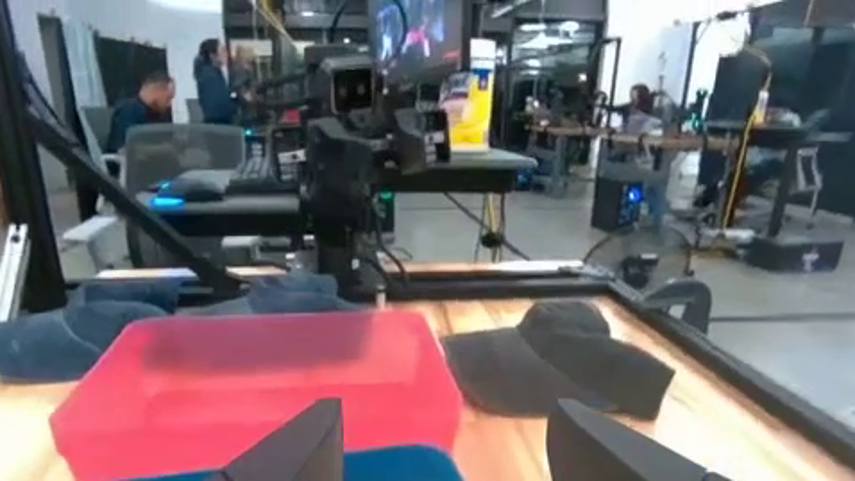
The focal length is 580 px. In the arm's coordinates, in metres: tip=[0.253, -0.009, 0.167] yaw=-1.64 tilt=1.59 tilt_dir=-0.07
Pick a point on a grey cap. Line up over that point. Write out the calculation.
Grey cap: at (573, 363)
Going straight down, the gripper lands: below the picture
Offset right in the picture ≈ 0.146 m
Offset up in the picture ≈ 0.362 m
Picture right, in the arm's axes = (cos(yaw), sin(yaw)) = (cos(-1.64), sin(-1.64)) = (-0.069, -0.998)
Picture up, in the arm's axes = (-sin(yaw), cos(yaw)) = (0.998, -0.069)
Move = offset right * picture right + offset up * picture up = 0.146 * (-0.069, -0.998) + 0.362 * (0.998, -0.069) = (0.351, -0.171) m
Target = tip + move = (0.253, -0.009) + (0.351, -0.171) = (0.604, -0.180) m
Distance to move = sqrt(0.351^2 + (-0.171)^2) = 0.390 m
Already lined up (within 0.02 m)? 0.390 >= 0.02, so no
